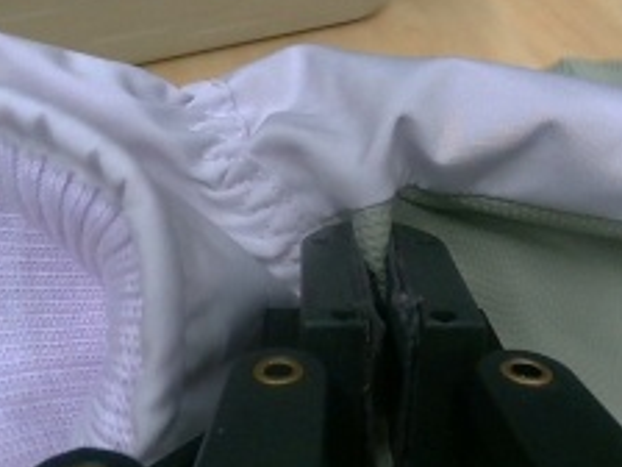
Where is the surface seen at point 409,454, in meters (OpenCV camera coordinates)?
(0.013, 0.028, 0.076)

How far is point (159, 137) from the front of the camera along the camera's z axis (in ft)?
0.35

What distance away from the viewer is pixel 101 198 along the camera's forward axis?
9.8 cm

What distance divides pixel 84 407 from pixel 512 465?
67mm

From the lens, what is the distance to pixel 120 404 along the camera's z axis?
8.7cm

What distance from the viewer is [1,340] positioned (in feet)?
0.32

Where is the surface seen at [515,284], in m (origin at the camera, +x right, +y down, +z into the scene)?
(0.043, 0.011, 0.126)

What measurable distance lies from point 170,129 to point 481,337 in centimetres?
6.7

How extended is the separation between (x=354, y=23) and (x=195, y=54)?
0.08 m

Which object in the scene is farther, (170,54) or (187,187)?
(170,54)

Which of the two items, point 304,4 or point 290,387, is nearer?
point 290,387

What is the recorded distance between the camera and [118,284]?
0.315ft

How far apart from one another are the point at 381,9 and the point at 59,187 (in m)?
0.23

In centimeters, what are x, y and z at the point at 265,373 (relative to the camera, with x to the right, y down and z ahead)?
(-0.5, 1.6, 6.9)

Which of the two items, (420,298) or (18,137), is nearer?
(420,298)

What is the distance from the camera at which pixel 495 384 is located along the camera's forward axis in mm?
65

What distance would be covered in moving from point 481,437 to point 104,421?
0.179 feet

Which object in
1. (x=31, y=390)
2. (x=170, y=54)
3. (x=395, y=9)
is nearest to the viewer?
(x=31, y=390)

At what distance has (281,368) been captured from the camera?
7.0 centimetres

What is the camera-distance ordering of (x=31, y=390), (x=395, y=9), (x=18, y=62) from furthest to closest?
(x=395, y=9), (x=18, y=62), (x=31, y=390)

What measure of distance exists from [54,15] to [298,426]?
0.652 ft

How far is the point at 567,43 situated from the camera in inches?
12.05

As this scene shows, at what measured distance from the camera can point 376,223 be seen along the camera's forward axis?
0.10 m
